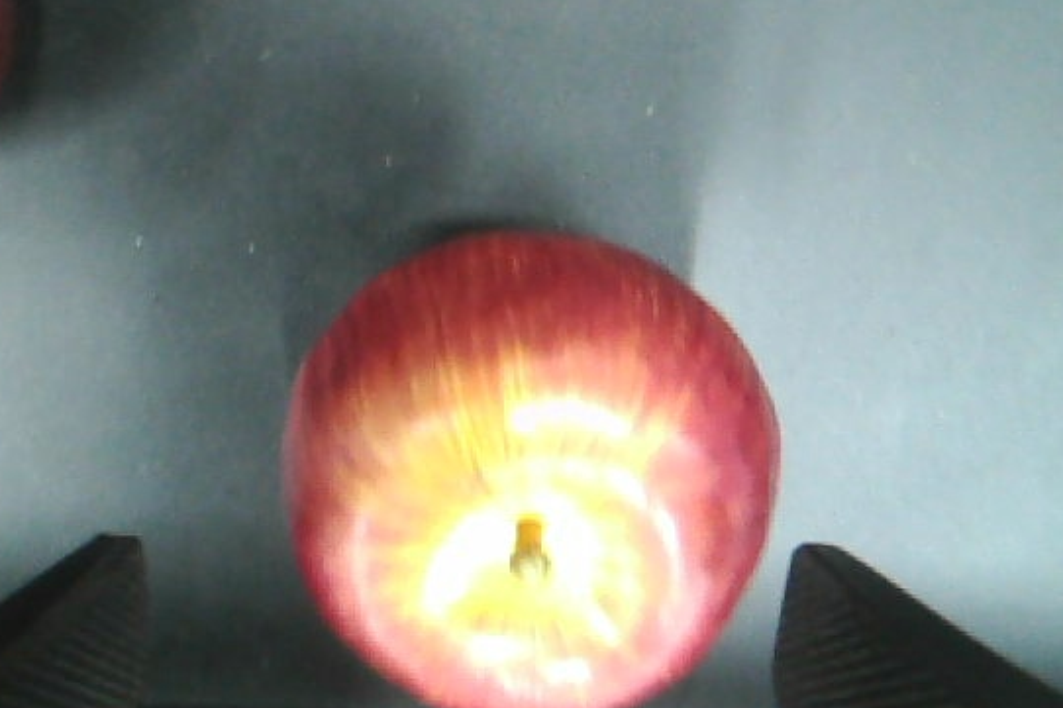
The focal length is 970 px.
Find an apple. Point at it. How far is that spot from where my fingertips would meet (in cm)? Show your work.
Where the fingertips would meet: at (481, 611), depth ≈ 12.0 cm
Apple: at (532, 454), depth ≈ 13.1 cm
Forward = object depth − fingertip depth = 13.1 − 12.0 = 1.1 cm
Right of the fingertips ≈ 0.7 cm
Down from the fingertips ≈ -1.9 cm
Total distance = √(forward² + right² + down²) = √(1.1² + 0.7² + (-1.9)²) = 2.3 cm
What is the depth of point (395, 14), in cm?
17.8
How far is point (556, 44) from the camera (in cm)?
18.0
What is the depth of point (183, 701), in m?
0.227
